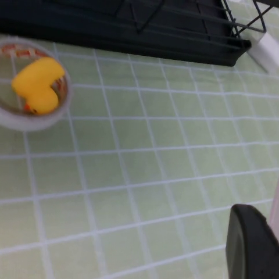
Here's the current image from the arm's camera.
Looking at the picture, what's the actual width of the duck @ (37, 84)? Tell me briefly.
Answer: Side to side, the width of the duck @ (37, 84) is about 4.7 cm.
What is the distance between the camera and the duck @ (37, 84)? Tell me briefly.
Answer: The distance from the camera to the duck @ (37, 84) is 32.9 cm.
